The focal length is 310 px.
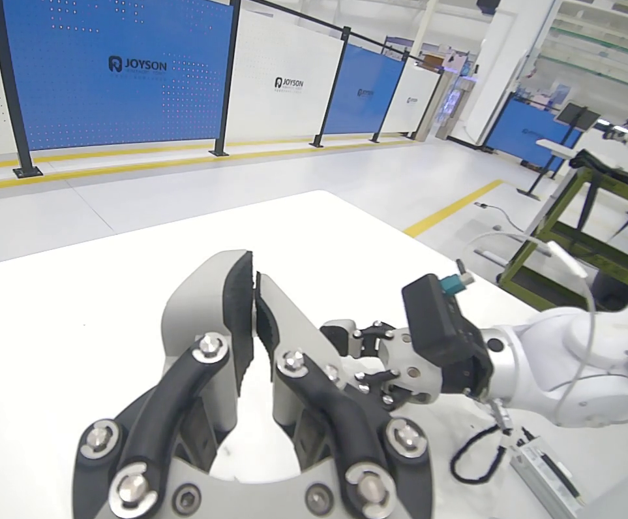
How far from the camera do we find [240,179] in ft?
7.536

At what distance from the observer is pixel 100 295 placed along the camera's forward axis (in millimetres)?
363

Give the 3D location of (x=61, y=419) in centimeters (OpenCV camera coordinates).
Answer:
(-22.7, 14.4, 23.6)

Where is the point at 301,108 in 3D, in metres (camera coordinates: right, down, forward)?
(-0.125, -1.514, 3.215)

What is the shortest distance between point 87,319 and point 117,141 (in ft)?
6.865

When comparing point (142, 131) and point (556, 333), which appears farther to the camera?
point (142, 131)

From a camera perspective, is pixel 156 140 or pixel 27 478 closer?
pixel 27 478

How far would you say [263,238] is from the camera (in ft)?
1.932

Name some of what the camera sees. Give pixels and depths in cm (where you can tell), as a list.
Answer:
- green cart [586,226]
- grey box [542,474]: 97.3 cm

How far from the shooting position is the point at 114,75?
1.729 meters

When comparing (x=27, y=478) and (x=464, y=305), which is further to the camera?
(x=464, y=305)

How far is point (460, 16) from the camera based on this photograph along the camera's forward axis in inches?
198.37

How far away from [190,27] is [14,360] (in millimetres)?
2380

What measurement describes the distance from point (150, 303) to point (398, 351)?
30.4 centimetres

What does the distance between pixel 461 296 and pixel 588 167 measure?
147.7cm

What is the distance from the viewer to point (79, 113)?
65.89 inches

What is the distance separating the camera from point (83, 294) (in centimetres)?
35.5

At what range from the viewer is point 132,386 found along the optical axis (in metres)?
0.285
